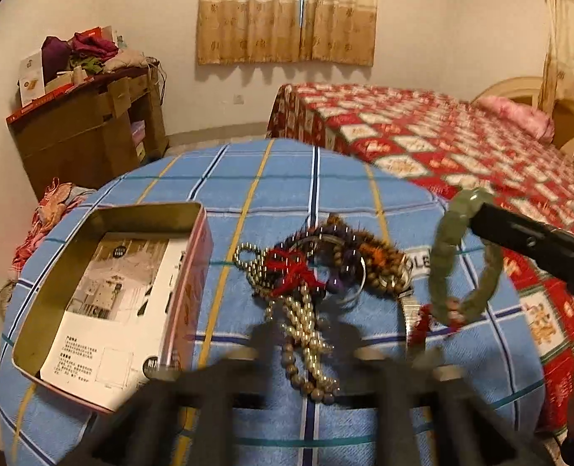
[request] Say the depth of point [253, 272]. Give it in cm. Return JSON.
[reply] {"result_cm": 21.7}
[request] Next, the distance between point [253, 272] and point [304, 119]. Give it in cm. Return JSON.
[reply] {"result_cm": 79.1}
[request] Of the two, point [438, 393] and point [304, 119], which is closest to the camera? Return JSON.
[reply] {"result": "point [438, 393]"}
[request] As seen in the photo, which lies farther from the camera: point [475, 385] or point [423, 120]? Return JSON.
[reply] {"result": "point [423, 120]"}
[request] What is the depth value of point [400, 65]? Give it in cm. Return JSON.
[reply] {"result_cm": 190.1}
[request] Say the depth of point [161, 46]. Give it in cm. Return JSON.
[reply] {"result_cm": 145.7}
